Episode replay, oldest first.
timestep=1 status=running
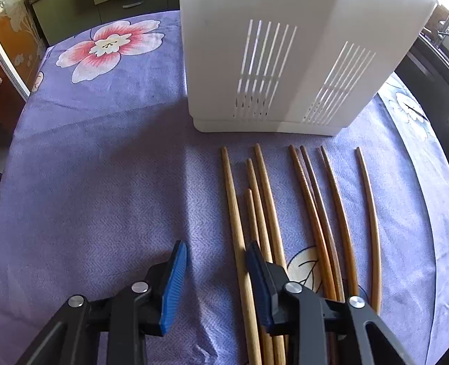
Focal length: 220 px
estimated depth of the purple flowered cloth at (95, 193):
13.6 cm
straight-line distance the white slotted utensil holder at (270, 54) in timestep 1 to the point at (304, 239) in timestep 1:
11.7 cm
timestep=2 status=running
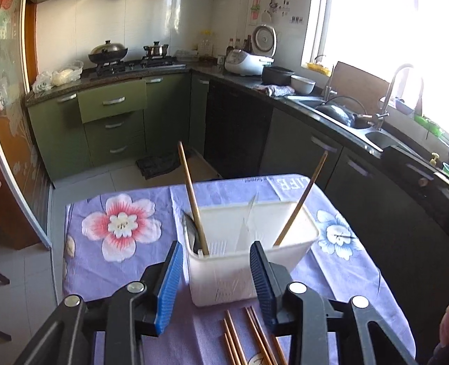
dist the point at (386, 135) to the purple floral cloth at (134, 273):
121.6 cm
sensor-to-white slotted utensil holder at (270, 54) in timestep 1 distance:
9.7 cm
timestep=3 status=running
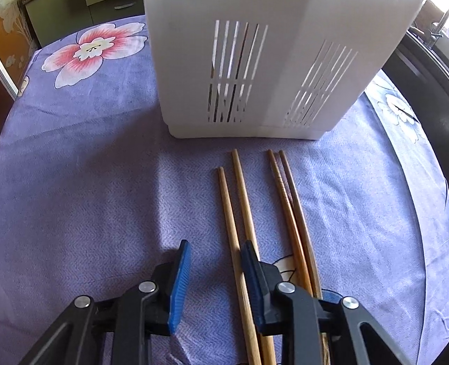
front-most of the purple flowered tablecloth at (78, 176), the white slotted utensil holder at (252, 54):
The white slotted utensil holder
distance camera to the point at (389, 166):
18.0 cm
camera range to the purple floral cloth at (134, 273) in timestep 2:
30.8 cm
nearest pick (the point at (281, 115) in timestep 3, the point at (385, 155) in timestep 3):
The point at (281, 115) in timestep 3
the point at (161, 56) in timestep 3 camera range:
9.0 cm
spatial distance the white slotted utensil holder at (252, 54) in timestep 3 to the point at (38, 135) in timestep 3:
20.3 cm
